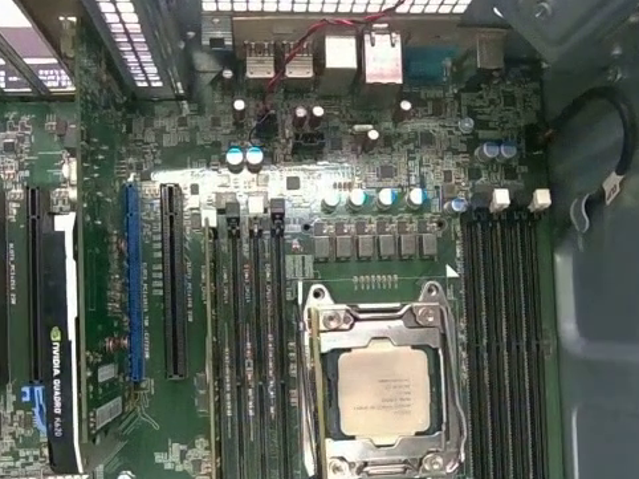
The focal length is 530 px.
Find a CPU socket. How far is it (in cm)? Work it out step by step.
Location: (393, 426)
Edge pixels: (322, 395), (458, 381)
Span in the image = √((458 - 322)² + (395 - 381)²) = 137 px
Real span ≈ 6.6 cm
Distance = focal length × real span / span in the image = 530 × 6.6 / 137 = 25.5 cm
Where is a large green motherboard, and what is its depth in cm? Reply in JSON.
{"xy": [210, 419], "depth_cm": 24.4}
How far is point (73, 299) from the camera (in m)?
0.175
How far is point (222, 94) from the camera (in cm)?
25.2
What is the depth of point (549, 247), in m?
0.261
